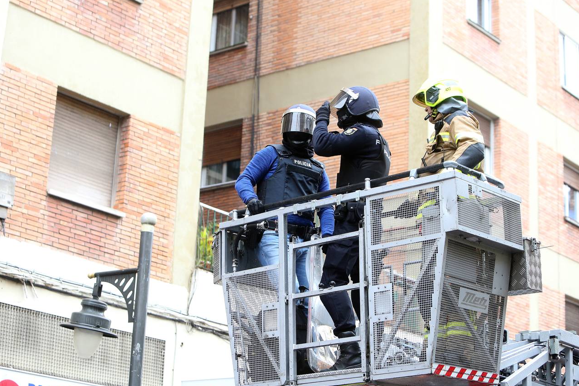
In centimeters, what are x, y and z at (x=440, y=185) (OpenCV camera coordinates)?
(107, -5, 1330)

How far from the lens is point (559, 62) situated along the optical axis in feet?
139

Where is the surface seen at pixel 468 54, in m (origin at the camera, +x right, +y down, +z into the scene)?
(3.47, -2.67, 36.54)

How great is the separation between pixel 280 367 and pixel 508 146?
23810 mm

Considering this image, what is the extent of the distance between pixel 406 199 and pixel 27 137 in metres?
12.0

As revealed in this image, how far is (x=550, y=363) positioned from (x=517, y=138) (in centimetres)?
2075

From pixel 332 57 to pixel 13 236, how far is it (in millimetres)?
14441

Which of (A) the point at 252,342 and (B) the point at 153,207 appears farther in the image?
(B) the point at 153,207

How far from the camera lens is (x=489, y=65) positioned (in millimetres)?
37678

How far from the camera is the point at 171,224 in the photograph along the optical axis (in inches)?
1112

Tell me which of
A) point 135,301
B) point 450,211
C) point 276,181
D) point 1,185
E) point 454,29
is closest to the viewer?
point 450,211

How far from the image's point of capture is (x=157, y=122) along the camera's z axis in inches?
1127

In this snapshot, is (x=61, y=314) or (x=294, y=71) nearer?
(x=61, y=314)

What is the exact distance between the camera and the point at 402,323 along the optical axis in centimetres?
1342

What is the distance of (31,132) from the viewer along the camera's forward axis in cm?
2497

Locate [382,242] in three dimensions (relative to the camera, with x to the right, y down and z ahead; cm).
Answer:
(68, 36, 1382)

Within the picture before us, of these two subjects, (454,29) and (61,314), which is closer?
(61,314)

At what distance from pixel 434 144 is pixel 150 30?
14.1 meters

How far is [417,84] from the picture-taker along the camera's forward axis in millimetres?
34282

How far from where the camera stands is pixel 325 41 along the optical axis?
3783 centimetres

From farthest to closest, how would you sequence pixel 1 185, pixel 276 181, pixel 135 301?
pixel 1 185, pixel 135 301, pixel 276 181

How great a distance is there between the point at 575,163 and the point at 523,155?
364cm

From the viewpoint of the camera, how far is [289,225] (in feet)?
50.1
